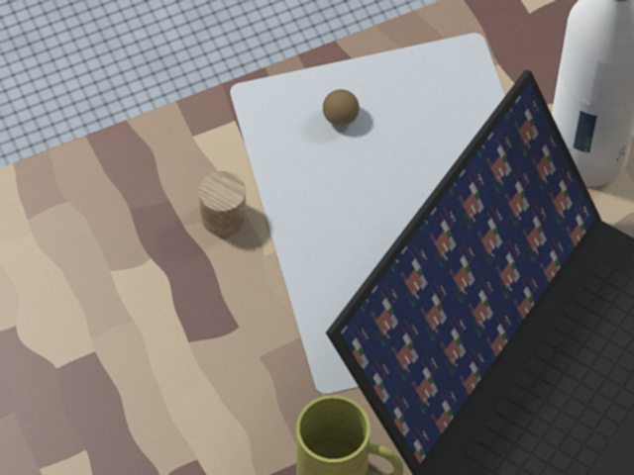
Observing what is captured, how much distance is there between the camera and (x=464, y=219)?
223.9cm

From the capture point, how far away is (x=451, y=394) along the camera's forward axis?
227.6 cm

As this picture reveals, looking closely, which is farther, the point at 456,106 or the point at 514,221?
the point at 456,106

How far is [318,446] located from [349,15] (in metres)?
1.24

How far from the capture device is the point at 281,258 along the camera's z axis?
2.40 m

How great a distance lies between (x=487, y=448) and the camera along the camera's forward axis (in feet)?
7.47

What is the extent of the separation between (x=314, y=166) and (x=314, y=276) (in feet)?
0.44

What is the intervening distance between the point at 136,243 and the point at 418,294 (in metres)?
0.35

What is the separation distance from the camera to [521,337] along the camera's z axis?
234.0 centimetres

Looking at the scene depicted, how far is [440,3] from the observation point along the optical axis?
2561 millimetres

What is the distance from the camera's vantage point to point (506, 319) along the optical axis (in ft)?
7.61

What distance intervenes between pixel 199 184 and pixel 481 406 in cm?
39.3

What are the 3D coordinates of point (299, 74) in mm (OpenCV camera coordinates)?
(-19, -178, 2511)

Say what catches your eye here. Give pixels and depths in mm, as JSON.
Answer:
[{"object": "mug", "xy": [337, 438], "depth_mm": 2276}, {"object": "laptop", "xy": [501, 315], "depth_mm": 2313}]

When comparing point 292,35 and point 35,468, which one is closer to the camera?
point 35,468

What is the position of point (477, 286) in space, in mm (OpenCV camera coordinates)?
(159, 48, 2275)

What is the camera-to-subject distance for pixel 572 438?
7.493 feet

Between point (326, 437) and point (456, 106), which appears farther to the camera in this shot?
point (456, 106)
